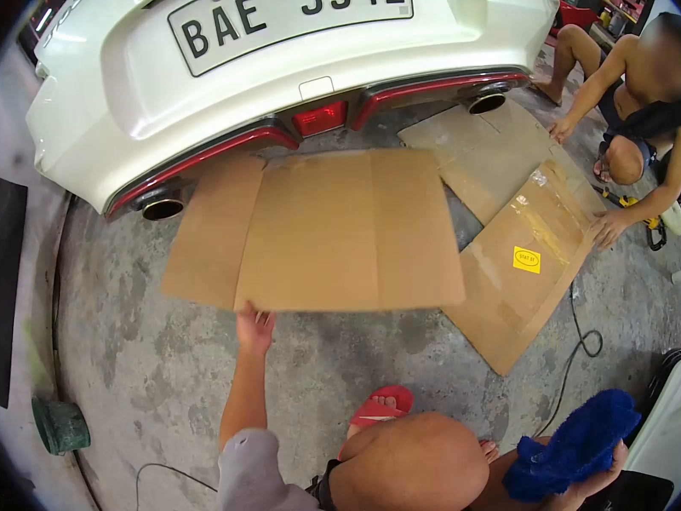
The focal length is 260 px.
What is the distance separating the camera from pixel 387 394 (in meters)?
0.553

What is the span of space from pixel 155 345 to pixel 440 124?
1.267 metres

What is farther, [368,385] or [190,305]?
[190,305]

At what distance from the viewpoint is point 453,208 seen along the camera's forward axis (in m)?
0.712

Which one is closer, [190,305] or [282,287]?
[282,287]

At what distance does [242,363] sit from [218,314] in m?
0.303

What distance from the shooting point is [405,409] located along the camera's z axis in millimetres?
534

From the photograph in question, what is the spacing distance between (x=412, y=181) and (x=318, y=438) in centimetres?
75.2

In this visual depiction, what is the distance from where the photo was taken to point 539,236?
62.7 cm

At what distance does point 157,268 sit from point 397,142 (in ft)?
3.157

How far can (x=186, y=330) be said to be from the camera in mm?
694

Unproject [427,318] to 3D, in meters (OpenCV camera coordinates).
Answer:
(0.221, 0.161, 0.628)

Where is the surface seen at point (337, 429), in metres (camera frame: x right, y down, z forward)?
(-0.015, 0.449, 0.567)

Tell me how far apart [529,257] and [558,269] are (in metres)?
0.124

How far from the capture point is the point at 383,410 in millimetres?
528

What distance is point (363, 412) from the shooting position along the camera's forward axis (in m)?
0.535

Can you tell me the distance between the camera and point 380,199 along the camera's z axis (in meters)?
0.681

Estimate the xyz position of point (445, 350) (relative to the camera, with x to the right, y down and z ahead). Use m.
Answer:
(0.263, 0.242, 0.596)

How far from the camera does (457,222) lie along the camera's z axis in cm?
69.9

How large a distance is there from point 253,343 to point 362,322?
0.279 meters

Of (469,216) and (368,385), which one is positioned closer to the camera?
(368,385)
